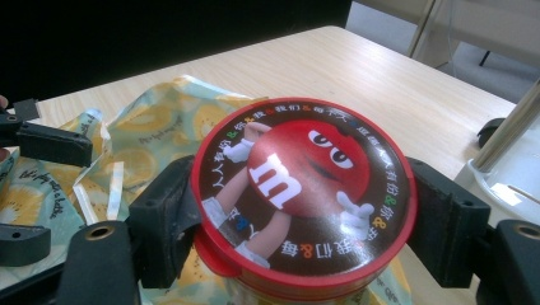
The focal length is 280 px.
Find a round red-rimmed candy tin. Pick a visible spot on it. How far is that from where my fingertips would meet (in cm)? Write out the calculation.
Where the fingertips would meet: at (291, 168), depth ~ 11.2 cm
Round red-rimmed candy tin: at (302, 179), depth ~ 8.0 cm
Forward = object depth - fingertip depth = 8.0 - 11.2 = -3.2 cm
Right of the fingertips ~ 0.1 cm
Down from the fingertips ~ 0.1 cm
Straight-line distance = sqrt(forward**2 + right**2 + down**2) = sqrt((-3.2)**2 + 0.1**2 + 0.1**2) = 3.2 cm
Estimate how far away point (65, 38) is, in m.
0.672
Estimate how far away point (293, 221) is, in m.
0.072
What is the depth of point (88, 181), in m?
0.191
